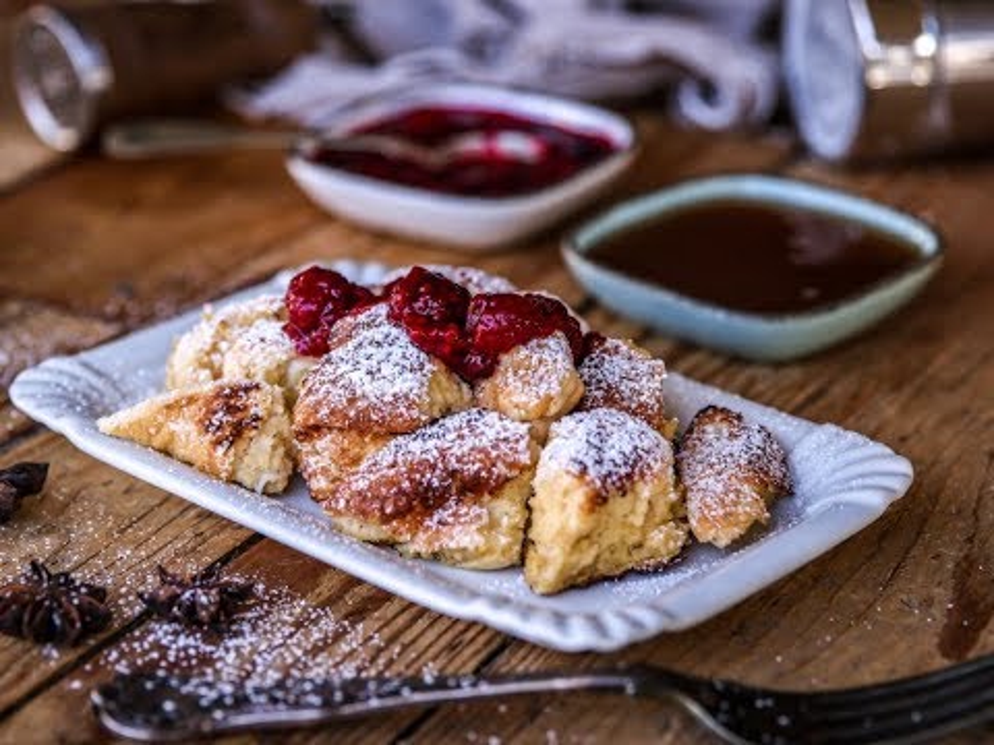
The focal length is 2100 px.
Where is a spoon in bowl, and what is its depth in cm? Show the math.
Position in the image: (309, 141)
Edge pixels: (106, 137), (541, 150)
Apparent span = √((541 - 106)² + (150 - 137)²) = 435 px
True span ≈ 16.0 cm
Distance from the camera = focal length × true span / apparent span = 2100 × 16.0 / 435 = 77.2 cm
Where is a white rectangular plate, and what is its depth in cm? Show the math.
Position in the image: (495, 599)
Edge pixels: (17, 406), (874, 518)
Apparent span = √((874 - 17)² + (518 - 406)²) = 864 px
True span ≈ 19.8 cm
Distance from the camera = focal length × true span / apparent span = 2100 × 19.8 / 864 = 48.1 cm
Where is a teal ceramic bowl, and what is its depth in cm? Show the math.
Position in the image: (750, 323)
Edge pixels: (568, 265), (937, 270)
Apparent span = √((937 - 568)² + (270 - 265)²) = 369 px
True span ≈ 10.6 cm
Distance from the camera = focal length × true span / apparent span = 2100 × 10.6 / 369 = 60.3 cm
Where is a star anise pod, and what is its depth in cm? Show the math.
Position in the image: (197, 597)
Edge pixels: (139, 597), (253, 594)
Apparent span = √((253 - 139)² + (597 - 594)²) = 114 px
True span ≈ 2.6 cm
Distance from the camera = focal length × true span / apparent span = 2100 × 2.6 / 114 = 47.9 cm
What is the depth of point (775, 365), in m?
0.607
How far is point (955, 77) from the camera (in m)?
0.731
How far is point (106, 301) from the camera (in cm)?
66.6
